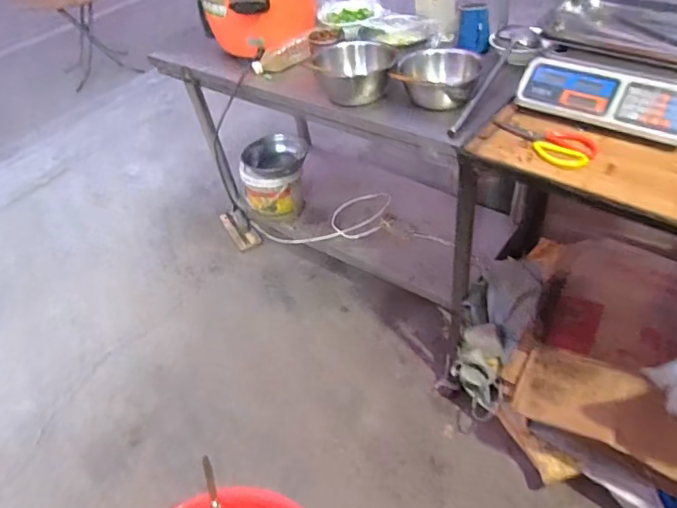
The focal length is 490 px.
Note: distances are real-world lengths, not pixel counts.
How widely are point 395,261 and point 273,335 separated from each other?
1.582 ft

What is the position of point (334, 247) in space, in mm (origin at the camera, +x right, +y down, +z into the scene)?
(-10, -23, 1712)

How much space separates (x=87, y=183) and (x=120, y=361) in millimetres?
1093

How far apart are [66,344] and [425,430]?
50.21 inches

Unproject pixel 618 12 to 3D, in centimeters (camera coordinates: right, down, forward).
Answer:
(55.4, -47.8, 90.9)

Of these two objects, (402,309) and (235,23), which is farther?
(402,309)

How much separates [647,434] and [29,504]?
159.3 centimetres

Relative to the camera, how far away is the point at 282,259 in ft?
6.26

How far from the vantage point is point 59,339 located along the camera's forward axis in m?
1.81

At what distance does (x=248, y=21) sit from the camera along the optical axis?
4.360 feet

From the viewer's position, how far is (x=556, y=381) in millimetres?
1037

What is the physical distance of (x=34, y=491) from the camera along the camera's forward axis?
1432 mm

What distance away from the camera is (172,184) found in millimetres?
2388

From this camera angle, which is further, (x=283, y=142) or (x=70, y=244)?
(x=70, y=244)

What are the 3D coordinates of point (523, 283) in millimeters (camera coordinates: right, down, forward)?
(516, 83, 1312)

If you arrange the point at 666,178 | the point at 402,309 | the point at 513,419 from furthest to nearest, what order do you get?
1. the point at 402,309
2. the point at 513,419
3. the point at 666,178

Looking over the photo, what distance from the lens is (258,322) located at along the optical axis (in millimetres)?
1719

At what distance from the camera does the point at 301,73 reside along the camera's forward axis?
53.12 inches

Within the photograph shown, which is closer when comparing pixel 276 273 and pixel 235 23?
pixel 235 23

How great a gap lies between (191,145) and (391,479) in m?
2.14

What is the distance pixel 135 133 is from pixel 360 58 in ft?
6.09

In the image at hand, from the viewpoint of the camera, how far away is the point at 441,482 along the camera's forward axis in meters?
1.23

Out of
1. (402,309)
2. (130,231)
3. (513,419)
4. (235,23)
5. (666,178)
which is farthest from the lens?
(130,231)
